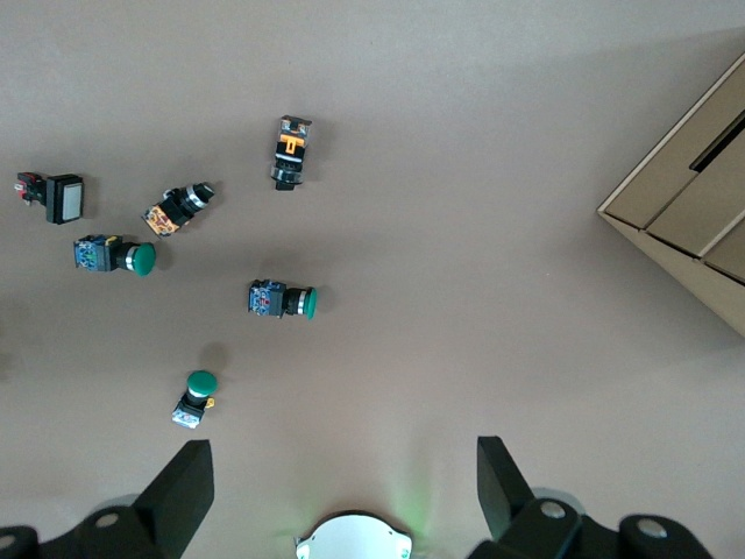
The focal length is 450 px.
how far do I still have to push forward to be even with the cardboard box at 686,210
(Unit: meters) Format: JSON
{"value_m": 0.260}
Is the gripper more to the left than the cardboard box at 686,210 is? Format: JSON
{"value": true}
